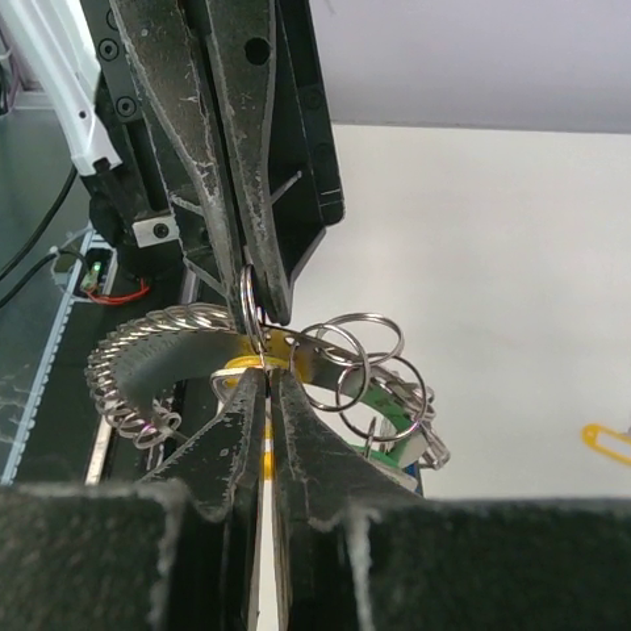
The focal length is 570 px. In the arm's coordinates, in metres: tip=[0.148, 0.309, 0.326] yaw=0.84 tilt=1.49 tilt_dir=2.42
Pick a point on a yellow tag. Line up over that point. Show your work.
Yellow tag: pixel (607, 441)
Where the gripper would land: (291, 585)
Offset right in the picture ≈ 0.267 m
Offset up in the picture ≈ 0.108 m
Picture right, in the arm's axes = (cos(yaw), sin(yaw)) = (cos(0.84), sin(0.84)) = (0.667, 0.745)
Picture up, in the arm's axes = (-sin(yaw), cos(yaw)) = (-0.745, 0.667)
Move = offset right * picture right + offset up * picture up = 0.267 * (0.667, 0.745) + 0.108 * (-0.745, 0.667) = (0.098, 0.271) m
Goal = tip + move = (0.148, 0.309) + (0.098, 0.271) = (0.246, 0.580) m
Length of the move = sqrt(0.098^2 + 0.271^2) = 0.288 m
Lined up before moving (within 0.02 m)? 0.288 >= 0.02, so no
